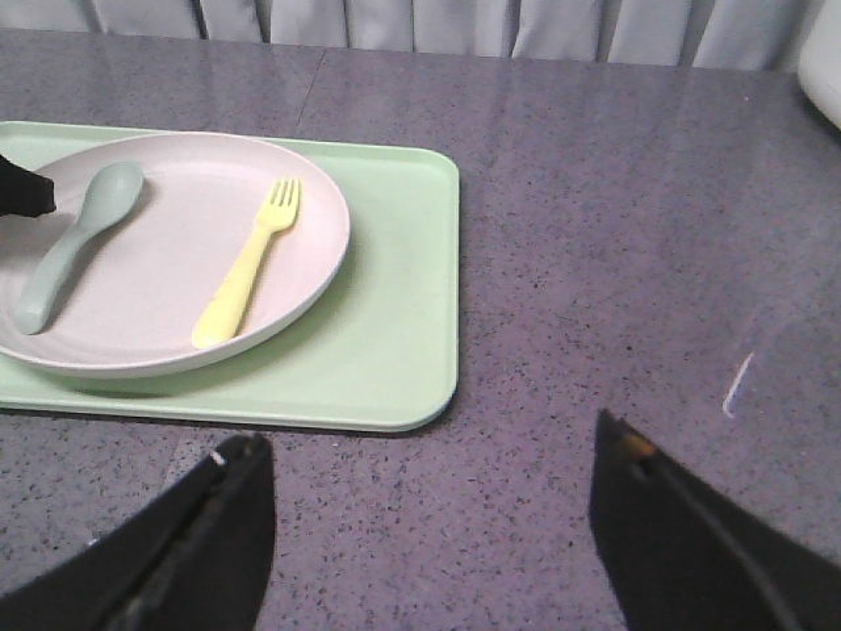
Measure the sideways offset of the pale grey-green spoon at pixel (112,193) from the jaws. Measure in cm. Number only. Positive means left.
20.9
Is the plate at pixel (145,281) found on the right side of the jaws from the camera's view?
No.
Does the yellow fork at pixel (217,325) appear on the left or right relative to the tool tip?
left
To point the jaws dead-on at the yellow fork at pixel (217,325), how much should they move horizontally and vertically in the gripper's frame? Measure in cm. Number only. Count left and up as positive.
(11.4, -6.7)
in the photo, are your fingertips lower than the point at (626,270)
Yes.
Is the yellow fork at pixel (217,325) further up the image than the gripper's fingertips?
Yes.
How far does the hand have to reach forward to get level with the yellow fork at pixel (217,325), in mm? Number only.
230
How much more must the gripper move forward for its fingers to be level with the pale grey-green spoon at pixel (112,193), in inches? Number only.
13.1
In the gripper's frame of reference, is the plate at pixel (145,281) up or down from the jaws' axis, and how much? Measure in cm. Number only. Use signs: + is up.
-5.6
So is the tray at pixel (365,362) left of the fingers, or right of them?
left
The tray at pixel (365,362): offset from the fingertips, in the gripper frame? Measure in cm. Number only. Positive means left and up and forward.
(3.2, -8.5, 22.1)
